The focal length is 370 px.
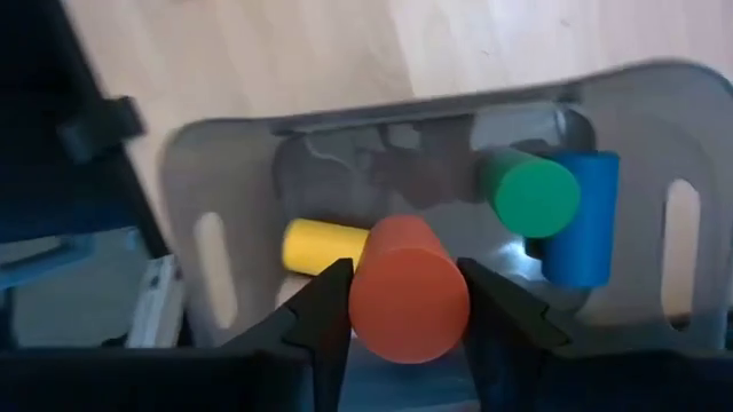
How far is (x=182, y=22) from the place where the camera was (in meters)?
0.215

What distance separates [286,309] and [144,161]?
0.221m

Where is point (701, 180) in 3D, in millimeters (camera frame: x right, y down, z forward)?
(163, -14, 179)

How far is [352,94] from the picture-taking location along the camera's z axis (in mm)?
204

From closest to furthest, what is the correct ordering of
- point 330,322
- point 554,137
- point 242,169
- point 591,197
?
1. point 330,322
2. point 591,197
3. point 554,137
4. point 242,169

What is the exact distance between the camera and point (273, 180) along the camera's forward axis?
0.745 ft

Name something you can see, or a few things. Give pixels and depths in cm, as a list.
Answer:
- grey bin (230,172): 23.2 cm
- orange cylinder (409,306): 8.5 cm

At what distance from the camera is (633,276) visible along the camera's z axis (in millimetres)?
196

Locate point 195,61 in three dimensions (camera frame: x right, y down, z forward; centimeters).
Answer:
(-10.2, -8.8, 21.9)

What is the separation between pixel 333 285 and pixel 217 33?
19.1 cm

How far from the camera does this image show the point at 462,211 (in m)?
0.207

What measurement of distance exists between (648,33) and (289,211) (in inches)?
8.08

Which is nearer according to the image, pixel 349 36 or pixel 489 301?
pixel 489 301

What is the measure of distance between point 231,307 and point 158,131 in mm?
127

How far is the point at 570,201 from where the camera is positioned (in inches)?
5.70

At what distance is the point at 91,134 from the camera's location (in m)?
0.236

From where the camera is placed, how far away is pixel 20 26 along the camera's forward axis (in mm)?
239

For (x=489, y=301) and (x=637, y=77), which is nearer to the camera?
(x=489, y=301)
